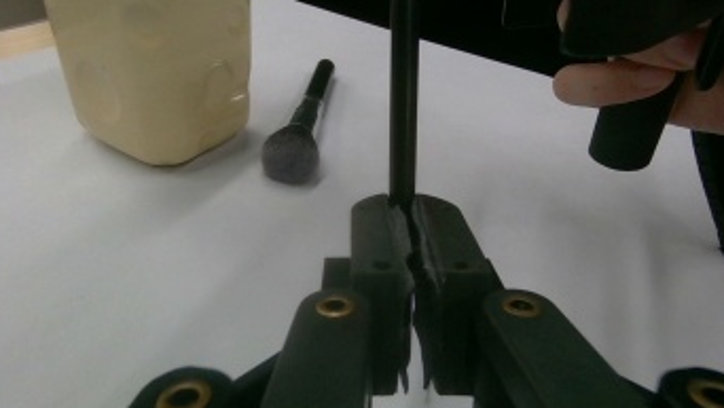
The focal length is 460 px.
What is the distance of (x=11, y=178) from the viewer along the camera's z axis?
0.235 metres

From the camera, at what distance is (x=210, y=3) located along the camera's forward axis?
0.224 metres

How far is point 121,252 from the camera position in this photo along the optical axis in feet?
0.684

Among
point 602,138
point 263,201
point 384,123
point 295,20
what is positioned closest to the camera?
point 602,138

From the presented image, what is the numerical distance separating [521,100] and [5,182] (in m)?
0.381

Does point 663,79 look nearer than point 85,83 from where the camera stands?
Yes

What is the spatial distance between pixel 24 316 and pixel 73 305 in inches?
0.65

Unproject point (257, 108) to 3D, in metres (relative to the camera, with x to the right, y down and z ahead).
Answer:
(-0.076, -0.069, 0.331)

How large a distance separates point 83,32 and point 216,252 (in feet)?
0.402

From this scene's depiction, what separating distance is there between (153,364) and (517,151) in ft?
0.907

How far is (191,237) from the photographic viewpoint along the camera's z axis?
22.3 cm

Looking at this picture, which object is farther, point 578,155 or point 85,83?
point 578,155

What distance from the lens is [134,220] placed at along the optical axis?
0.225 m

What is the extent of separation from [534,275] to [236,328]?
15.2cm

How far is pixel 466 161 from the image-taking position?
318 millimetres

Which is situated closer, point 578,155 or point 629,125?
point 629,125

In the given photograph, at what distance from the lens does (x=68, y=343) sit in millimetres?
171

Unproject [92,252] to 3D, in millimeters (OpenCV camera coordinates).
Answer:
(-122, 22, 206)

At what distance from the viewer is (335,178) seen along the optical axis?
27.8 centimetres

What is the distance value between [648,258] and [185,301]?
0.252 m

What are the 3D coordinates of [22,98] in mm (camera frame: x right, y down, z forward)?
(-221, -69, 295)

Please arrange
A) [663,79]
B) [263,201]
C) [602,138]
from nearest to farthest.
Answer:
1. [663,79]
2. [602,138]
3. [263,201]

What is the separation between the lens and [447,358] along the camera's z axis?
7.7 cm
